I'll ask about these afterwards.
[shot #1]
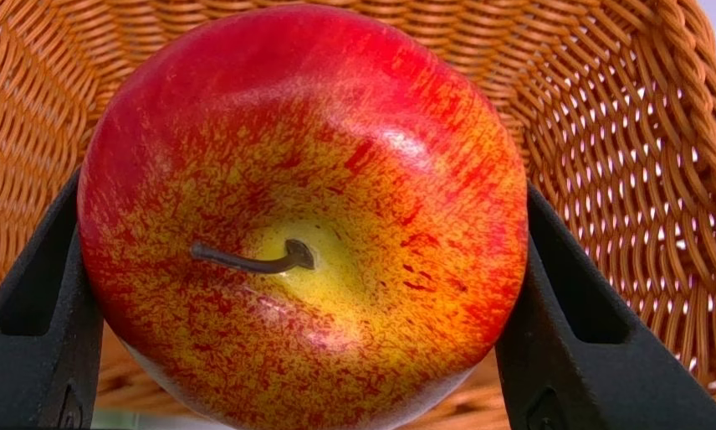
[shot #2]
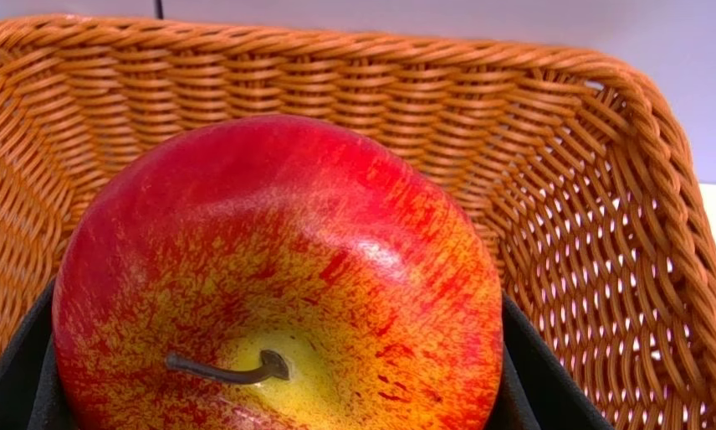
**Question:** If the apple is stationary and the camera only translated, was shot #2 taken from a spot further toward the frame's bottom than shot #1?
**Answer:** No.

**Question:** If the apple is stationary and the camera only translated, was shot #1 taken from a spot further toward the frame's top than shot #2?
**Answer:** No.

